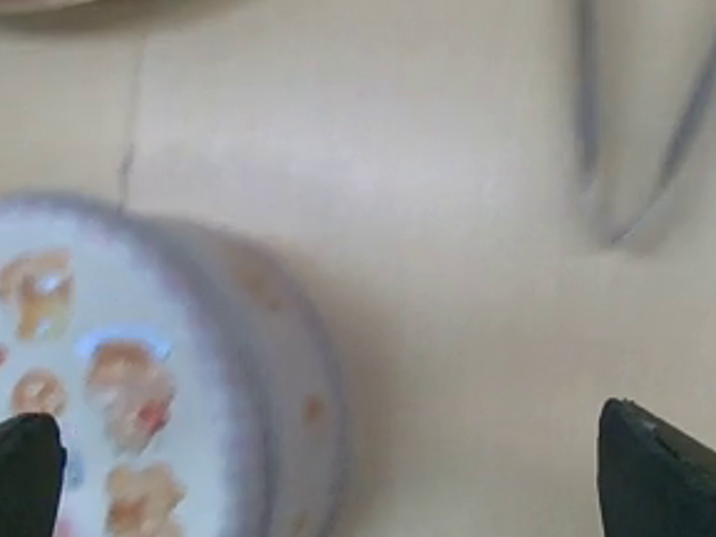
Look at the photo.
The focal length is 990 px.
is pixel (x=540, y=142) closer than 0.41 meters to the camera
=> yes
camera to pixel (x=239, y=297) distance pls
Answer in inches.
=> It's about 10.1 inches away.
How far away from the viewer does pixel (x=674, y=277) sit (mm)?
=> Estimated at 259 millimeters.
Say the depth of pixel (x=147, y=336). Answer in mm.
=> Depth: 232 millimeters.
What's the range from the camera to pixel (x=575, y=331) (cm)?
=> The depth is 26.7 centimeters.
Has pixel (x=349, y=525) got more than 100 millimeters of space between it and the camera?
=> yes
